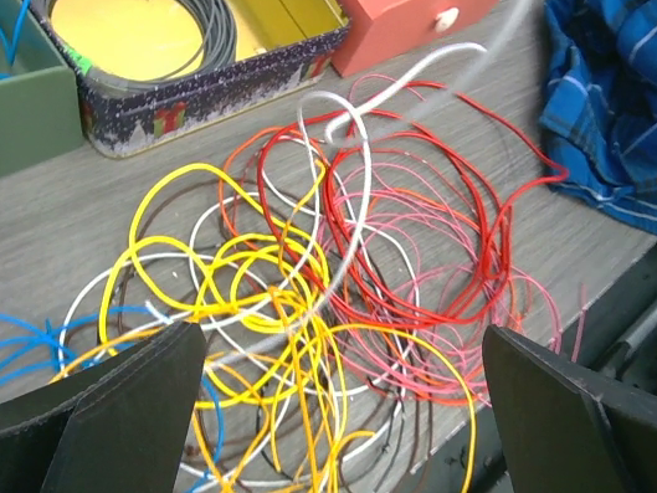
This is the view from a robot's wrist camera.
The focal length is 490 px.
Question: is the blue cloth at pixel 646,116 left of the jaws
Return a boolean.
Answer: false

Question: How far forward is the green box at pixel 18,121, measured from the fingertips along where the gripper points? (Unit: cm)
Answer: 11.7 centimetres along the approach axis.

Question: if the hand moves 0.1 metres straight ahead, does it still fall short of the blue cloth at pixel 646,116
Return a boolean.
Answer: true

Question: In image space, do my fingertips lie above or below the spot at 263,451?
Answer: In the camera image, the fingertips are above the spot at 263,451.

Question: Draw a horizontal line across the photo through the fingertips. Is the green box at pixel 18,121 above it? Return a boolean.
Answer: True.

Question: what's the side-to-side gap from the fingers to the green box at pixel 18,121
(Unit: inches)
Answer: That's 5.9 inches left.

